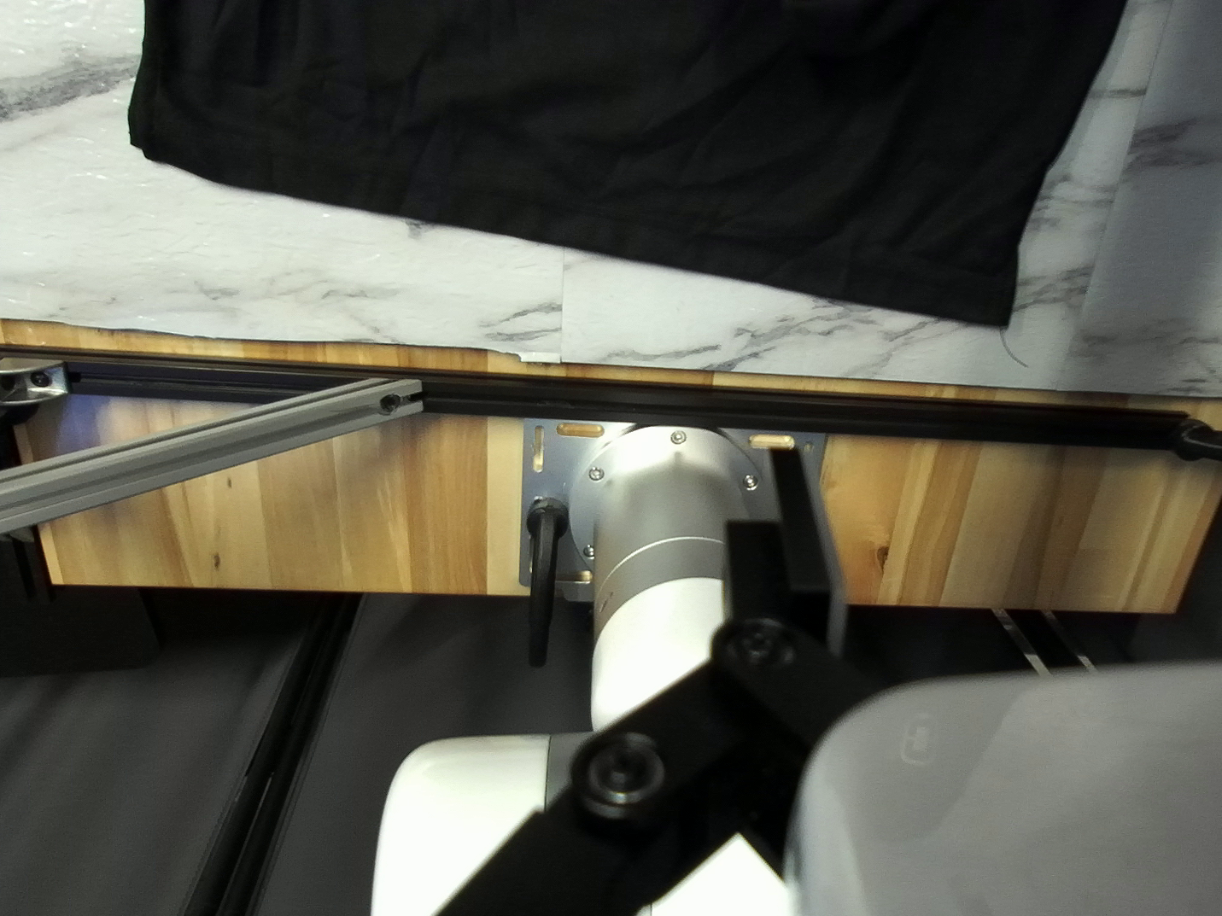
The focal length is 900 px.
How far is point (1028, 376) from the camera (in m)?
0.555
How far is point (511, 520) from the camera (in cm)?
57.5
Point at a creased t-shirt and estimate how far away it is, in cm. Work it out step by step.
Position in the image: (794, 145)
Edges: (166, 162), (1050, 162)
Apparent size = 1050 − 166 = 884 px
True size ≈ 46.1 cm
Distance from the camera = focal length × true size ÷ apparent size = 900 × 46.1 ÷ 884 = 46.9 cm
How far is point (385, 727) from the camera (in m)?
0.947
